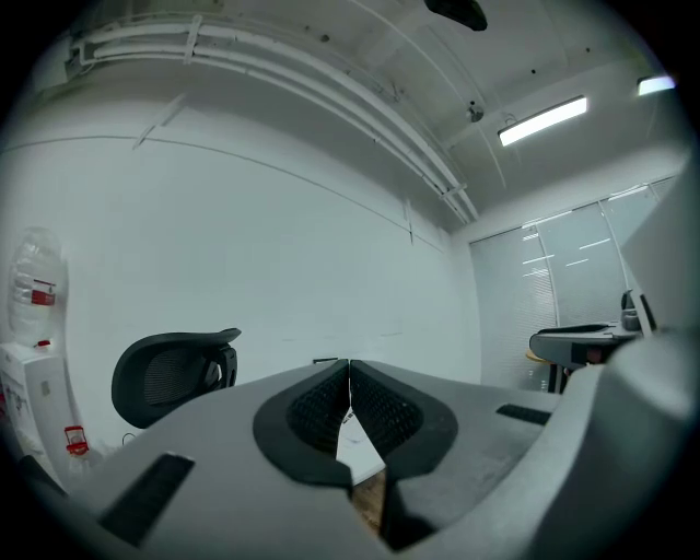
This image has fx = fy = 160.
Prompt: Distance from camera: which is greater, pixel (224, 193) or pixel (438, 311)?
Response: Pixel (438, 311)

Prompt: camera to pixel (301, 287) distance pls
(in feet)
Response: 3.1 feet

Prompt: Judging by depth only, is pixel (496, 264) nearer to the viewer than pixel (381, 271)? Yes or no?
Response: No

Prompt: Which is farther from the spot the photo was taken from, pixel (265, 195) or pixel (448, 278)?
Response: Pixel (448, 278)

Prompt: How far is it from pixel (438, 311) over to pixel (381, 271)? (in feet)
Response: 3.4 feet

